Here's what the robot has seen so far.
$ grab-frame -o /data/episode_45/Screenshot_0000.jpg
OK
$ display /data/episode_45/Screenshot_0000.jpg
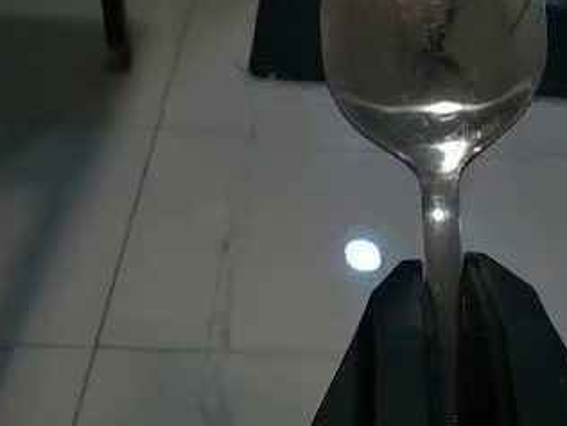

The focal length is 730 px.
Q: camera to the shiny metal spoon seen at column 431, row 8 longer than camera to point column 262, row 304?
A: nope
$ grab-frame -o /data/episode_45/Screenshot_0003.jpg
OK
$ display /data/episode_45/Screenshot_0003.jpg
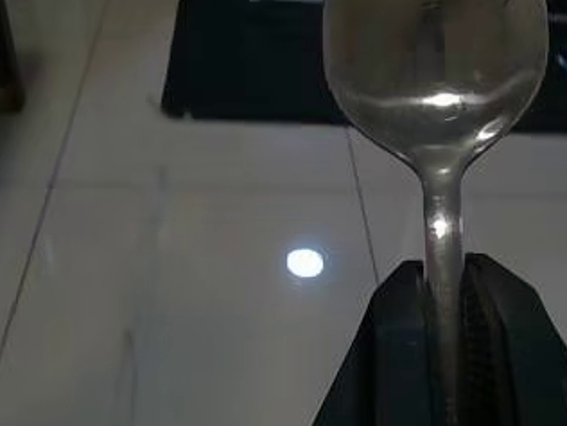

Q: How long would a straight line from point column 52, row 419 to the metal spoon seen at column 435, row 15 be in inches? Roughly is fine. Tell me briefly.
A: Best guess: 37 inches.
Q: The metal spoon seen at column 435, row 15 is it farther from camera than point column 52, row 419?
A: nope
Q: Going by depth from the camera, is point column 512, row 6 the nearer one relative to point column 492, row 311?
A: nope
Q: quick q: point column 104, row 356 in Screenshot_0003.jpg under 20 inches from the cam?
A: nope
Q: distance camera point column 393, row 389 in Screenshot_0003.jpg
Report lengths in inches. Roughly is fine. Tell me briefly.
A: Point column 393, row 389 in Screenshot_0003.jpg sits about 3 inches away.
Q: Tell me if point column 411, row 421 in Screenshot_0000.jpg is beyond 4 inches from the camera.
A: nope
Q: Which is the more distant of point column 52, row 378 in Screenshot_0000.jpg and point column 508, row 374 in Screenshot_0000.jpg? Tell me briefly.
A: It would be point column 52, row 378 in Screenshot_0000.jpg.
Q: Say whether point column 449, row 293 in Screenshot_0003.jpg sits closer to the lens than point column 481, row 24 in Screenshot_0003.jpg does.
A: yep
